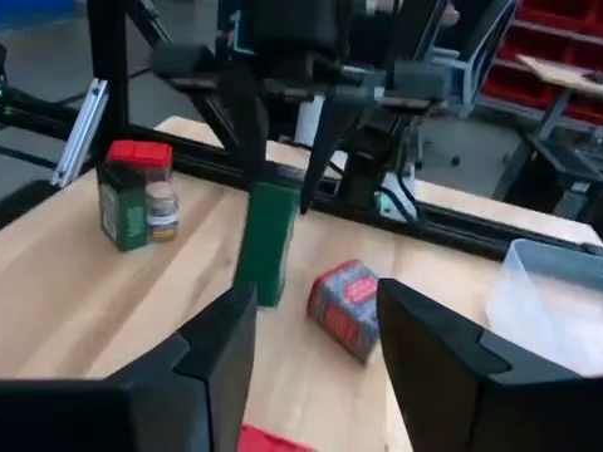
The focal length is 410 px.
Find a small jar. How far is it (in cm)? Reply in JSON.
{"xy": [161, 193], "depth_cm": 43.3}
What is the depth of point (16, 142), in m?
2.30
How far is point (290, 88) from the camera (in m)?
0.26
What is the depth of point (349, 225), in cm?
55.0
